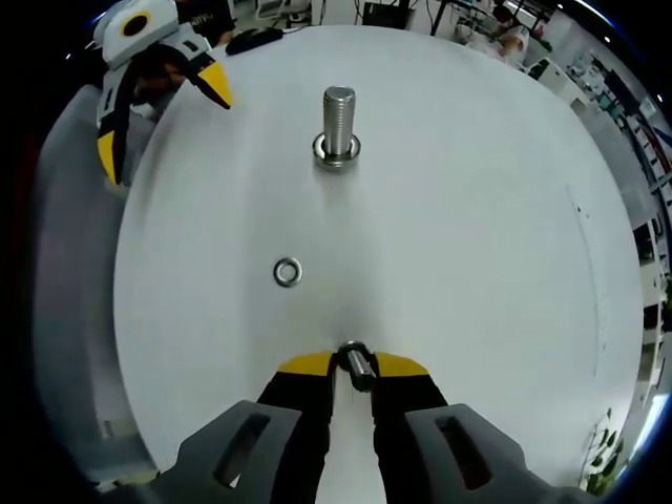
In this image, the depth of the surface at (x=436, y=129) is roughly 19 centimeters.
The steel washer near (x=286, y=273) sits 14 centimeters from the camera.
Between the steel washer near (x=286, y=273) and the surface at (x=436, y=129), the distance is 20 centimeters.
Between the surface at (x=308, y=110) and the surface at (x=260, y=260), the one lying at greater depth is the surface at (x=308, y=110).
